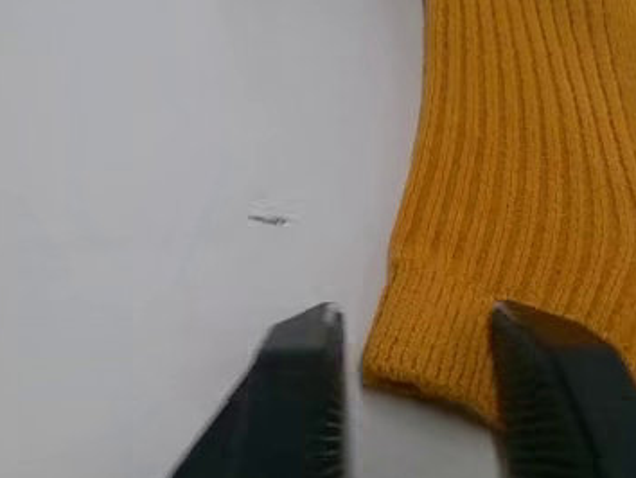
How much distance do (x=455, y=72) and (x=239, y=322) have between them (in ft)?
0.184

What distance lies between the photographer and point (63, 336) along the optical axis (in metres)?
0.097

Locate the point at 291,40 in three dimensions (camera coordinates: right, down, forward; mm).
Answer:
(-4, -35, 124)

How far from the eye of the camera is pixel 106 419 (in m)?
0.092

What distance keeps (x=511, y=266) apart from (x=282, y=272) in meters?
0.034

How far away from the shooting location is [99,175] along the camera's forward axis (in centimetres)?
10.9

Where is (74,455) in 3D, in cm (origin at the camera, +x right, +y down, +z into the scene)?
(-3.1, 2.7, 9.0)

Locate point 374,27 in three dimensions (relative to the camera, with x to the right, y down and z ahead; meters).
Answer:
(0.010, -0.038, 0.128)

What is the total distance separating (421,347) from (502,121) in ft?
0.139

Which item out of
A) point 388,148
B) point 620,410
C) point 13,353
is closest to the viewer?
point 620,410

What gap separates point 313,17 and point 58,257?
2.41 inches

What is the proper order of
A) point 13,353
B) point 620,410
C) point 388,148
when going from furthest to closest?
point 388,148
point 13,353
point 620,410

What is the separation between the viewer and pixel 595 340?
0.079 meters

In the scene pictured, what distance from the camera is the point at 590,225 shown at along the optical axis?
0.106 meters

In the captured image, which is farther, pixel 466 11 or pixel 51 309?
pixel 466 11

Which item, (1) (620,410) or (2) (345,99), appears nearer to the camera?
(1) (620,410)

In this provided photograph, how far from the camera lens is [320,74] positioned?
0.398 ft

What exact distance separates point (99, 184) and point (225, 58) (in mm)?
31

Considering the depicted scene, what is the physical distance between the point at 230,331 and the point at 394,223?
0.097 ft

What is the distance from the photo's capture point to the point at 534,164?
11.0 centimetres

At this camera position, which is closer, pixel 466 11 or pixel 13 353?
pixel 13 353

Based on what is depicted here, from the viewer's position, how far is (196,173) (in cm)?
11.0

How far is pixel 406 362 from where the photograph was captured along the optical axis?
0.094m
